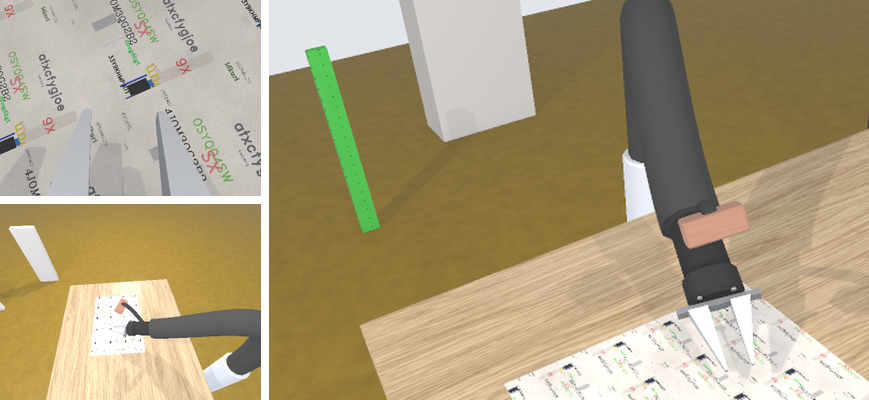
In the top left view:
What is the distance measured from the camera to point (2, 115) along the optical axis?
0.16 meters

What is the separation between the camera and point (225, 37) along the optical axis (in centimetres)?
15.7

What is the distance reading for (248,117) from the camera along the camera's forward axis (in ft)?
0.48

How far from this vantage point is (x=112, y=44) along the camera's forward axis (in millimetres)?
161

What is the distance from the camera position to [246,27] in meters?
0.16

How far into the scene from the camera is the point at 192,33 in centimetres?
15.8

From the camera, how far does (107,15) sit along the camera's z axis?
16.5 cm

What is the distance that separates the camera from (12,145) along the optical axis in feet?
0.50
